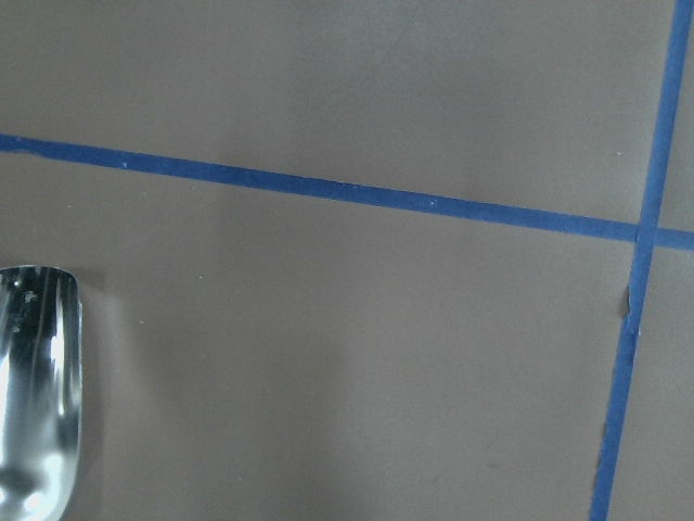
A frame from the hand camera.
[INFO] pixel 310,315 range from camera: 27.8 centimeters
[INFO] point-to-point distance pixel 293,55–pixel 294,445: 21.5 centimeters
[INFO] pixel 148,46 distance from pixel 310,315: 17.3 centimeters
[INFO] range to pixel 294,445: 28.1 centimeters
